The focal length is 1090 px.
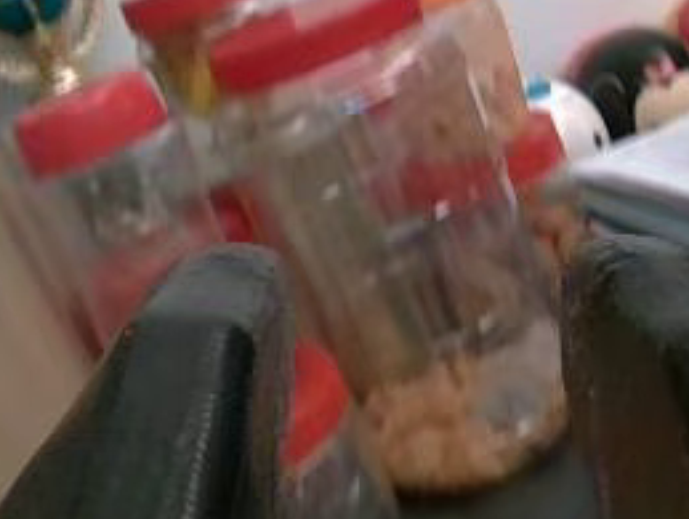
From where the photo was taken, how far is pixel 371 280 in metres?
0.566

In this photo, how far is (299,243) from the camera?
1.843ft

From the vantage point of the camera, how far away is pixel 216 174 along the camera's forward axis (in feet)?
1.937

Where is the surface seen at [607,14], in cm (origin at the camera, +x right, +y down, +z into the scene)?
(22.8, -21.2, 92.3)

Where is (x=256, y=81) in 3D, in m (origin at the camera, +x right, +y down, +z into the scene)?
(-0.042, -0.088, 0.525)

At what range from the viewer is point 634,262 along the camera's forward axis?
89 millimetres

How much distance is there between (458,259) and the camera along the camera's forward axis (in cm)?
57.1

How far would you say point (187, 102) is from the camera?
668 millimetres

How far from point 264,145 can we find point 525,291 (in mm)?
172

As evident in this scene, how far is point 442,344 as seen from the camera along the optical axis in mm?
584

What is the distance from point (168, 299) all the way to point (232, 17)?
23.31 inches

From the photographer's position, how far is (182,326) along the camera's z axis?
7.6 cm

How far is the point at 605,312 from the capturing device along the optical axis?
3.40 inches

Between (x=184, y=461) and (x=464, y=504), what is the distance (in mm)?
532

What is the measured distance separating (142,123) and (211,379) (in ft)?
1.399

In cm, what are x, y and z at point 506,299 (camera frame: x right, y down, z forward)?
(8.9, 2.1, 59.5)

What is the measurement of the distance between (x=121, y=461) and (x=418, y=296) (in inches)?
20.07
